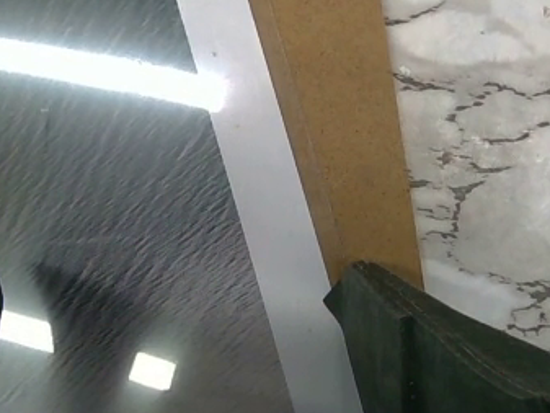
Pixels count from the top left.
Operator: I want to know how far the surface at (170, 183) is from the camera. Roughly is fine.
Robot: Approx. 16 cm
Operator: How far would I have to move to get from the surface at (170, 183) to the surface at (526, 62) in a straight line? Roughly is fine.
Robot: Approx. 9 cm
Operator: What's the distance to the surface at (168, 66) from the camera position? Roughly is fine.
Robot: Approx. 15 cm
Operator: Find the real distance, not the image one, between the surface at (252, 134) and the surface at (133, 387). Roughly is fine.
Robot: Approx. 7 cm
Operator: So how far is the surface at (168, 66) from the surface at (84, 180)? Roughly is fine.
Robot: Approx. 4 cm
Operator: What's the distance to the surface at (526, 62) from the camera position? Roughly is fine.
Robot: Approx. 15 cm
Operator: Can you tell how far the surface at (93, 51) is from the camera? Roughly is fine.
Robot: Approx. 16 cm
